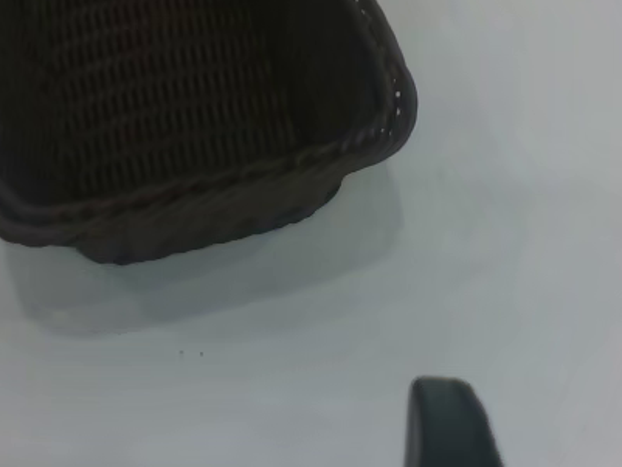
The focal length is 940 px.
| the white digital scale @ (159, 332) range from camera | not in frame |
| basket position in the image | (143, 48) |
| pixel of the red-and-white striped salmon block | not in view |
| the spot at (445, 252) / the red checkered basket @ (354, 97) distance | no red checkered basket in this image |
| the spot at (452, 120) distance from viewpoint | 21 in |
